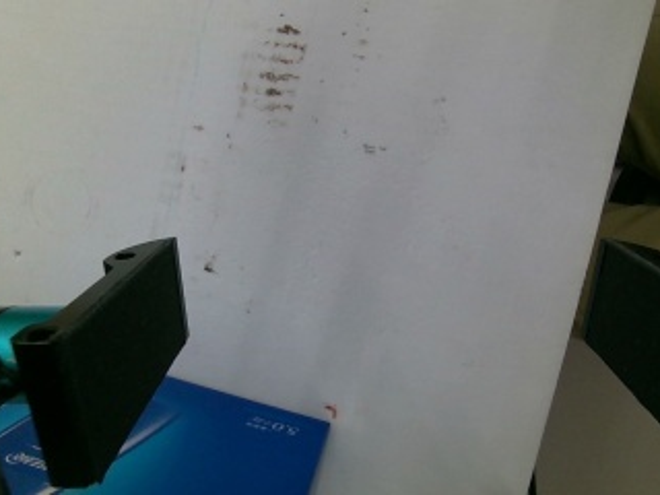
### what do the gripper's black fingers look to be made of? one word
Plastic

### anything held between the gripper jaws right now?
No, nothing

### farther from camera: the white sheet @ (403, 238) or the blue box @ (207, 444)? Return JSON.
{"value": "white sheet"}

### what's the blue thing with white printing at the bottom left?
It looks like a flat, glossy blue product box.

